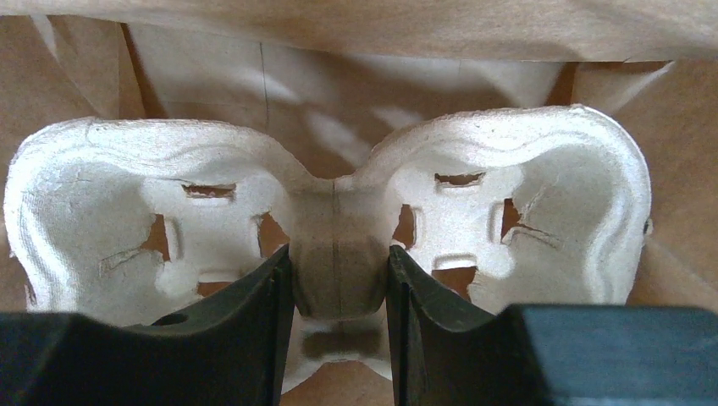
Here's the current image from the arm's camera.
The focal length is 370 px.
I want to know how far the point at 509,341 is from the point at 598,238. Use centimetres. Close to 10.9cm.
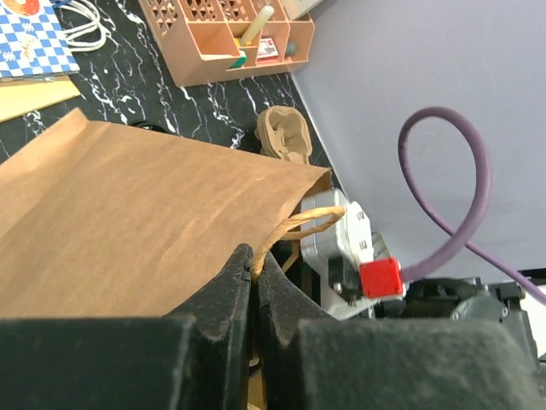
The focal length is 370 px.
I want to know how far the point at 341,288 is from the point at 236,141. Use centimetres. Close to 51.9cm.
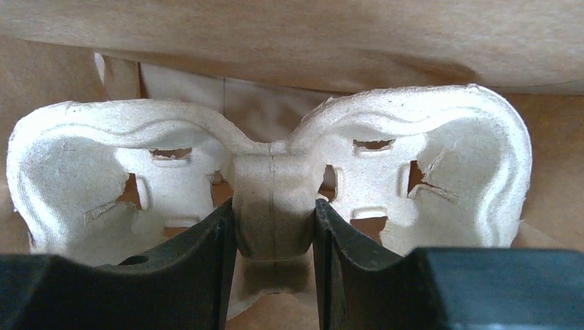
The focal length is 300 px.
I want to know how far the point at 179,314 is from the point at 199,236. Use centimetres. Close to 3.1cm.
